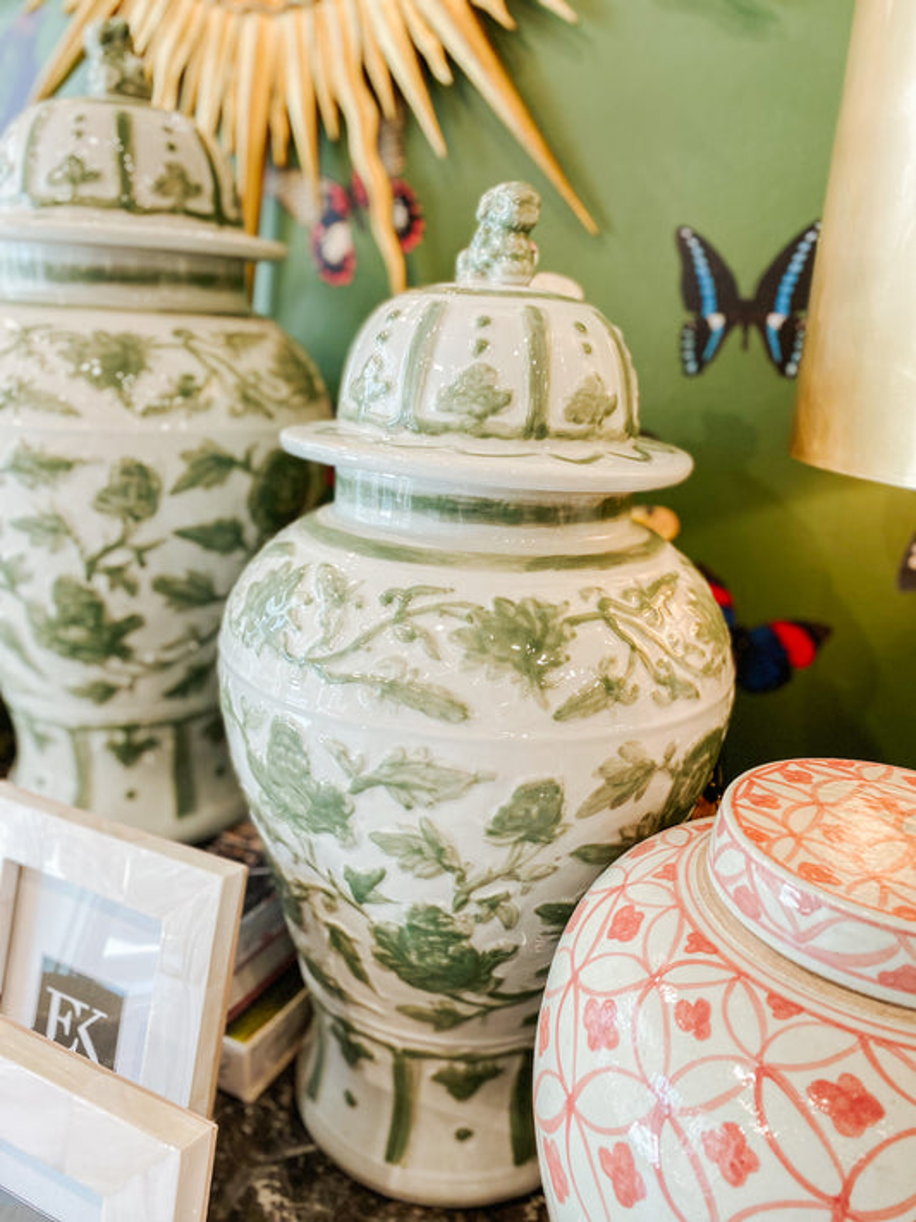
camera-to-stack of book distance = 61.9 cm
